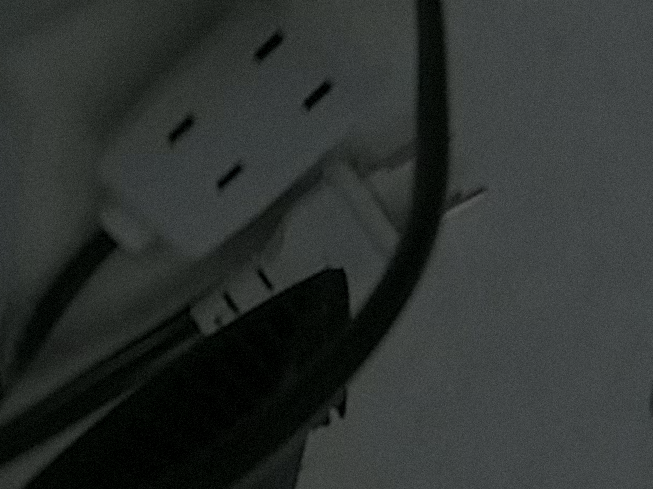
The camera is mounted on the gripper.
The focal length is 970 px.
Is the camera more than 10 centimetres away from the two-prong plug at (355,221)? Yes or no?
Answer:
yes
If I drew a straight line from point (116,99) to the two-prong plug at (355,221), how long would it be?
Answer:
5.3 centimetres
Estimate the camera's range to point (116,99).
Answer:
19.1 centimetres
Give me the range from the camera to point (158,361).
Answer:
20.1 centimetres
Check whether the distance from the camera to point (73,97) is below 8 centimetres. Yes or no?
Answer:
no
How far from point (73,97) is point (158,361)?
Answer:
5.5 centimetres
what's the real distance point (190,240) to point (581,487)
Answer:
10.0 centimetres
